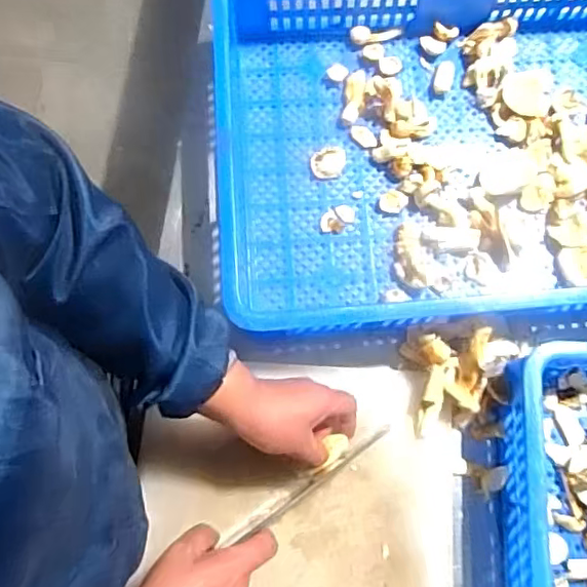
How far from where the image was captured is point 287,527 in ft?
1.973

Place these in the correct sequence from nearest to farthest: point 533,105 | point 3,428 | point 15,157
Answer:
point 3,428, point 15,157, point 533,105

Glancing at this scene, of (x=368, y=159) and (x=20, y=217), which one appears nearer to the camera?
(x=20, y=217)

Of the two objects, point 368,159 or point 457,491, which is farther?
point 368,159

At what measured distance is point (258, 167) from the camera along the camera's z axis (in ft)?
2.277

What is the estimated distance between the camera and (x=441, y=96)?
27.81 inches

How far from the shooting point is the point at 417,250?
650 millimetres

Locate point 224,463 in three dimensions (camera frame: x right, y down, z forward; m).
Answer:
(-0.064, 0.163, 0.601)

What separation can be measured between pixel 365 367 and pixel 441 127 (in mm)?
317

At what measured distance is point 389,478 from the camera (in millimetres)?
603

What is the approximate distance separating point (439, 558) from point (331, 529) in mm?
110

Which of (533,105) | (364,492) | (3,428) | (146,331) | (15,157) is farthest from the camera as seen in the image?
(533,105)

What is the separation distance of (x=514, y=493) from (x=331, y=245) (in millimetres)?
326

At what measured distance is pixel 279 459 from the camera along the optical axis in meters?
0.601

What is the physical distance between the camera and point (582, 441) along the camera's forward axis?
61.0 centimetres

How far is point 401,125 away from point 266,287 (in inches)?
10.10

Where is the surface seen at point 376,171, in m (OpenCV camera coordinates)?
(0.103, -0.151, 0.689)

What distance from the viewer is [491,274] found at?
663mm

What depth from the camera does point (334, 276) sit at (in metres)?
0.665

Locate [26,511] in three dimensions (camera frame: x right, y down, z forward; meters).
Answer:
(-0.091, 0.074, 0.220)

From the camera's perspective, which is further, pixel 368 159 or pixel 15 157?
pixel 368 159

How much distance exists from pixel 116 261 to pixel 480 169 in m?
0.477

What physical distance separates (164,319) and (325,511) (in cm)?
29.0
